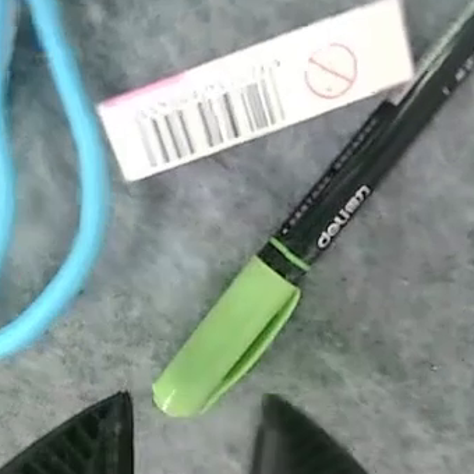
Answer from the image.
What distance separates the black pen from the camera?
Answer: That's 13.6 centimeters.
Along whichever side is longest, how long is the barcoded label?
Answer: Maybe 6.1 centimeters.
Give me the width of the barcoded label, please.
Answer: The barcoded label: about 1.6 centimeters.
